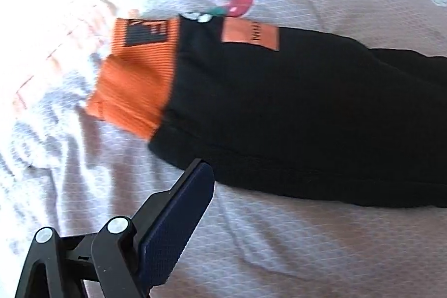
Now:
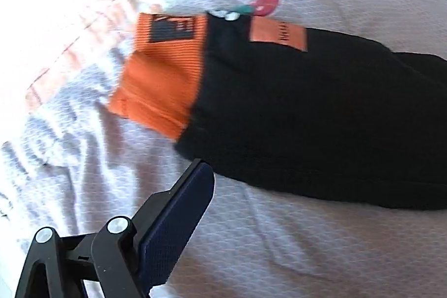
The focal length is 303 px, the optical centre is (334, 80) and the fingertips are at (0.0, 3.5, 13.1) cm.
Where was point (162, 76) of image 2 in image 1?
[136, 78]
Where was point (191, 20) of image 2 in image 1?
[164, 23]
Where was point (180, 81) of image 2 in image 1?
[152, 83]
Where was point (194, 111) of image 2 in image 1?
[166, 112]
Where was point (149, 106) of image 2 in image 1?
[124, 108]
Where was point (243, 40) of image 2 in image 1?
[215, 41]
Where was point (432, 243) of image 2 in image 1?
[406, 241]
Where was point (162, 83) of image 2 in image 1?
[136, 86]
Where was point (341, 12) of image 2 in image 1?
[316, 10]
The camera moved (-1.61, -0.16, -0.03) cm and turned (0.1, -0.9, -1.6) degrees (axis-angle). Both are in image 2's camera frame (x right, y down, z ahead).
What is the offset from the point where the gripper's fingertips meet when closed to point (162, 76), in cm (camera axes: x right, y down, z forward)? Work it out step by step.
In image 1: (136, 78)
Lens distortion: too large to triangulate
Estimated depth ≈ 15.2 cm
Right of the camera ≈ -9.7 cm
Down from the camera ≈ -0.2 cm
Offset = (right, down, depth) - fingertips = (-9.7, -0.2, 15.2) - (0.0, 3.5, 13.1) = (-9.7, -3.7, 2.1) cm
Between the fingers? no
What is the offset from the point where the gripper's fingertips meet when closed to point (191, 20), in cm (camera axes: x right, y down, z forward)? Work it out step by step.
In image 1: (164, 23)
Lens distortion: too large to triangulate
Estimated depth ≈ 18.2 cm
Right of the camera ≈ -9.4 cm
Down from the camera ≈ -4.0 cm
Offset = (right, down, depth) - fingertips = (-9.4, -4.0, 18.2) - (0.0, 3.5, 13.1) = (-9.4, -7.5, 5.1) cm
Between the fingers? no
